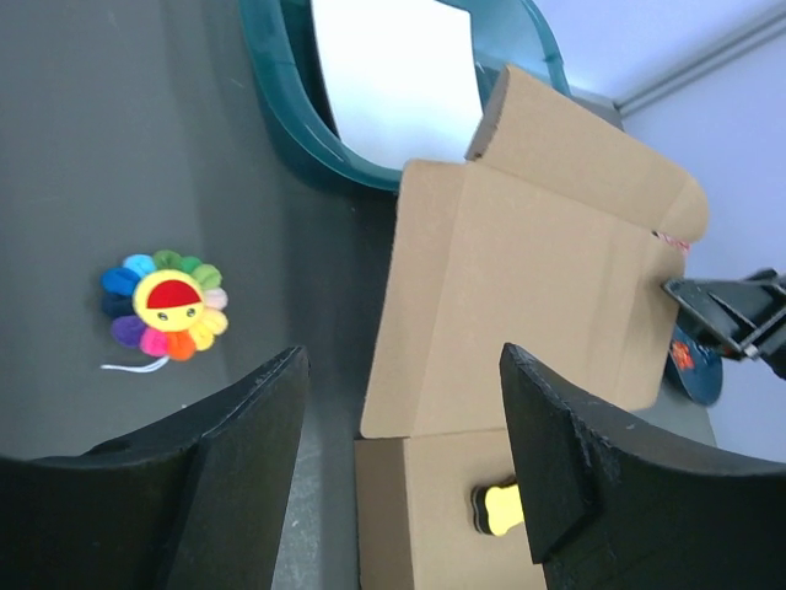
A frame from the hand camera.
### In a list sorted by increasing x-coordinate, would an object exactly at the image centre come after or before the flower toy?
after

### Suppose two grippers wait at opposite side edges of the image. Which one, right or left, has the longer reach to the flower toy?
right

